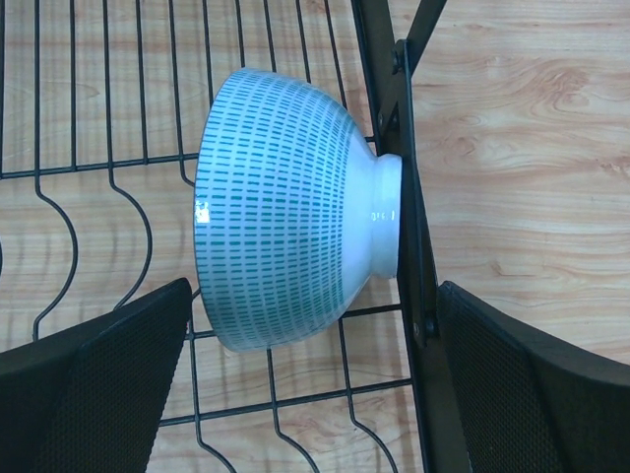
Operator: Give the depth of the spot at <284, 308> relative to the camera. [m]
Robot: approx. 0.138 m
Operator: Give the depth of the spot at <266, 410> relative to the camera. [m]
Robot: approx. 0.220 m
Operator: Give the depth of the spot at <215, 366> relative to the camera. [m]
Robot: approx. 0.223 m
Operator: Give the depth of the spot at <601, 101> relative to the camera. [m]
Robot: approx. 0.264 m
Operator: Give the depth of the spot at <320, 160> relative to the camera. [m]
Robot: approx. 0.134 m
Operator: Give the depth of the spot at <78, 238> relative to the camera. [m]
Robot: approx. 0.233 m
